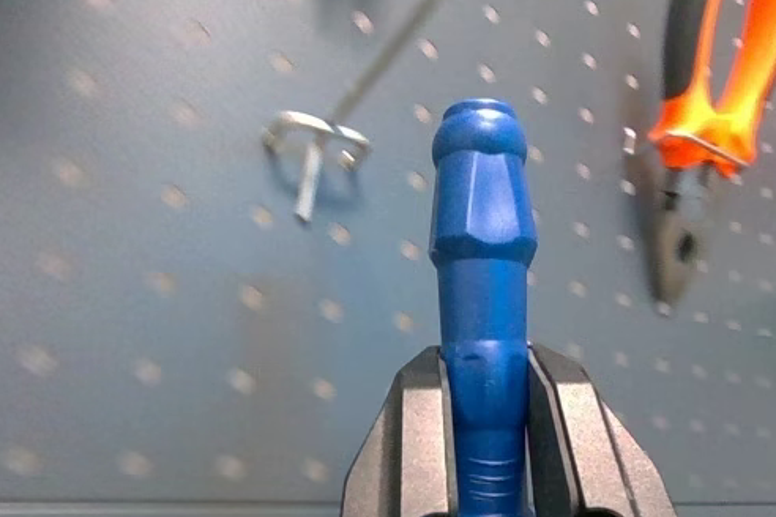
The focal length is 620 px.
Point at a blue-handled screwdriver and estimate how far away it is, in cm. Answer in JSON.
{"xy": [483, 286], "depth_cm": 11.6}
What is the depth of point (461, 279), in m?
0.116
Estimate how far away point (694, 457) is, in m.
0.262
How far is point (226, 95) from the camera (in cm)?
17.4
